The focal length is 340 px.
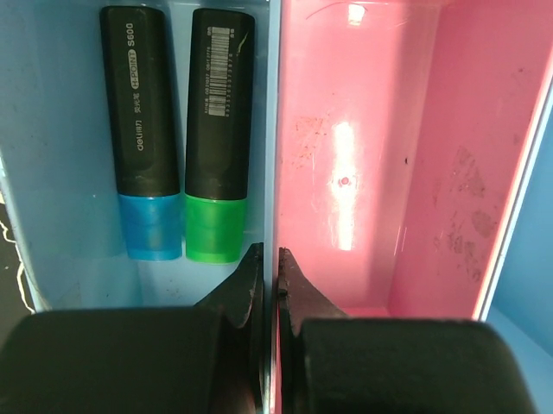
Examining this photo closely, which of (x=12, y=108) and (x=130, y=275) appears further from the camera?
(x=130, y=275)

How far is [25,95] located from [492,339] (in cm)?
14.4

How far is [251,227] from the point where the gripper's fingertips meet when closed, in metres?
0.035

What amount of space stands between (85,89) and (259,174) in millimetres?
85

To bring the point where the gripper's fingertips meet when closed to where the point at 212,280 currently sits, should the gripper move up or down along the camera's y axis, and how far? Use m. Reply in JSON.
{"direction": "down", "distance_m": 0.021}

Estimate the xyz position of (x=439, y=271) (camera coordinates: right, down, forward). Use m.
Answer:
(0.078, 0.030, 0.162)

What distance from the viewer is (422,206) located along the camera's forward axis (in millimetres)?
173

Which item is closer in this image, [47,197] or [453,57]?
[47,197]

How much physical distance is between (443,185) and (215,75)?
0.114 metres

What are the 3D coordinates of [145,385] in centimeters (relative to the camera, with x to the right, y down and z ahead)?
(-1.2, 1.5, 3.0)

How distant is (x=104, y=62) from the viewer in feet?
0.478

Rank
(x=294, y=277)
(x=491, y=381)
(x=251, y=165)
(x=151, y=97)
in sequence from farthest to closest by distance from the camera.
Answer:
1. (x=251, y=165)
2. (x=151, y=97)
3. (x=294, y=277)
4. (x=491, y=381)

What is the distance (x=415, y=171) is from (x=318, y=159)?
52 millimetres

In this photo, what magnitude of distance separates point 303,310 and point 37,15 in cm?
13.4

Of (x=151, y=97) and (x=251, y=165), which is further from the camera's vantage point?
(x=251, y=165)

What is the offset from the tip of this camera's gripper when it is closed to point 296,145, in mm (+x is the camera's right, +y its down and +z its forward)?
(11, -52, 20)

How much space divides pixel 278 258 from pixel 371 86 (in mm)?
98

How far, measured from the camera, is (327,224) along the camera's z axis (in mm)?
187

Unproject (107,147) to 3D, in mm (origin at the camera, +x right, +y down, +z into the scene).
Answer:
(-79, -29, 155)

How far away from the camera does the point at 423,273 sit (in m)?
0.174

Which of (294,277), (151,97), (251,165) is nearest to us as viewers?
(294,277)

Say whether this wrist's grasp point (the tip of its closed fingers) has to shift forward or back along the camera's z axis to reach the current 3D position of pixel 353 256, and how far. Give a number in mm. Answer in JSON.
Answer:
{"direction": "forward", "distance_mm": 46}

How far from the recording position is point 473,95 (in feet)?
0.449

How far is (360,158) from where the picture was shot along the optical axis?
175 mm

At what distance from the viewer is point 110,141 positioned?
0.156 meters

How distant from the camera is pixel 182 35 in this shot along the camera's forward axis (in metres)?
0.148

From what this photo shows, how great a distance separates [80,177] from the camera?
14.0 centimetres
